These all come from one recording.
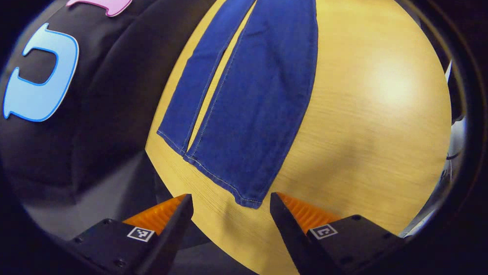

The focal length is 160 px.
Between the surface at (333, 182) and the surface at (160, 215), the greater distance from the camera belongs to the surface at (333, 182).
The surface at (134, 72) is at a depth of 14.4 inches.
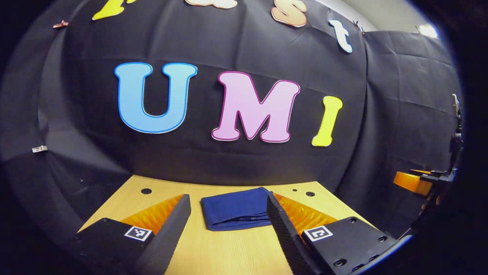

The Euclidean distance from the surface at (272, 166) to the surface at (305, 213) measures 28.3 inches.
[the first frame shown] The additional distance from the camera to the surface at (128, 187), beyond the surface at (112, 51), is 6.6 inches.
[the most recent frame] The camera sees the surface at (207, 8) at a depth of 17.2 inches.
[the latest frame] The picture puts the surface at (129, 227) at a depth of 2.5 inches.
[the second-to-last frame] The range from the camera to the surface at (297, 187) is 6.7 inches.
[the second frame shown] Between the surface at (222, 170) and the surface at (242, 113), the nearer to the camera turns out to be the surface at (242, 113).
